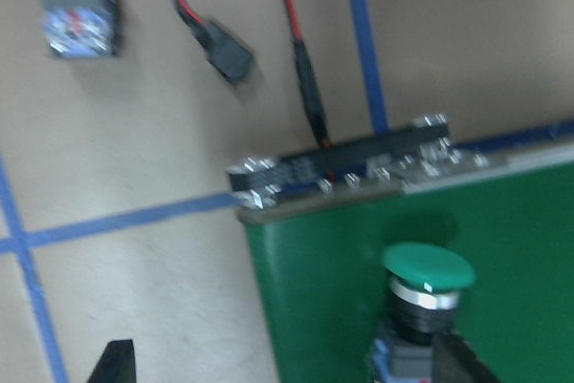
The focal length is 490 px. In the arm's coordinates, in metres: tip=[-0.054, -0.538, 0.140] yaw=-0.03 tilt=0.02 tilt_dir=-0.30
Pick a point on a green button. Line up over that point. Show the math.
Green button: pixel (433, 269)
Where the gripper would land: (264, 271)
Offset right in the image ≈ 0.078 m
Offset up in the image ≈ 0.003 m
Image right, in the arm's axes = (cos(yaw), sin(yaw)) = (cos(-0.03), sin(-0.03)) = (1.000, -0.030)
Image up, in the arm's axes = (-sin(yaw), cos(yaw)) = (0.030, 1.000)
Move = offset right * image right + offset up * image up = 0.078 * (1.000, -0.030) + 0.003 * (0.030, 1.000) = (0.078, 0.001) m
New position = tip + move = (-0.054, -0.538) + (0.078, 0.001) = (0.024, -0.537) m
Length of the move = sqrt(0.078^2 + 0.001^2) = 0.078 m
Already lined up (within 0.02 m)? 0.078 >= 0.02, so no
